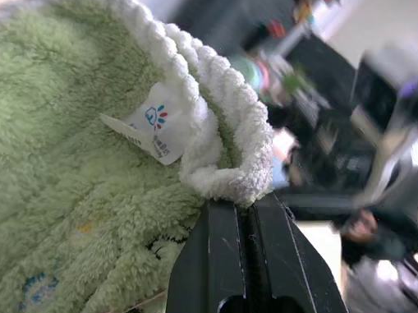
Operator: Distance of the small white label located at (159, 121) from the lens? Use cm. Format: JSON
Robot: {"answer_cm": 11}
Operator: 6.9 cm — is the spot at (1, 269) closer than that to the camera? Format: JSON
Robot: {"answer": false}
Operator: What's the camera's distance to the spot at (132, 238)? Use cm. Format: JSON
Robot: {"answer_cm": 9}
